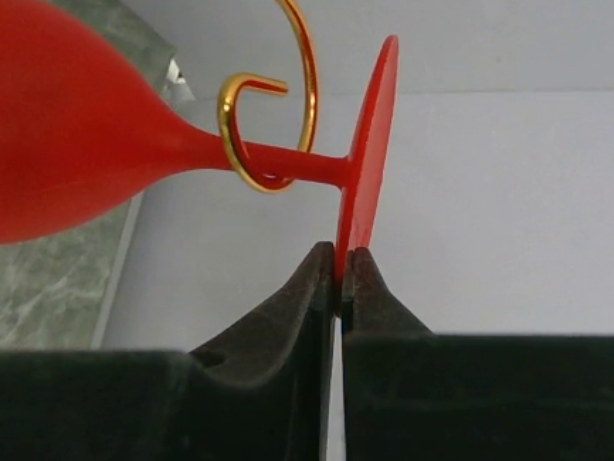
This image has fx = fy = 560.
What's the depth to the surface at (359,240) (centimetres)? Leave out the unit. 15.0
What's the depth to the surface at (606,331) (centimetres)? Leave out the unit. 33.1
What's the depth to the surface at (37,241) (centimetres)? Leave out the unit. 40.2
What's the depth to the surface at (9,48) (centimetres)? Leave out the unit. 13.2
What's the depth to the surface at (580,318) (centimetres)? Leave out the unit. 34.0
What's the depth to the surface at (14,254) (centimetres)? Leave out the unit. 39.0
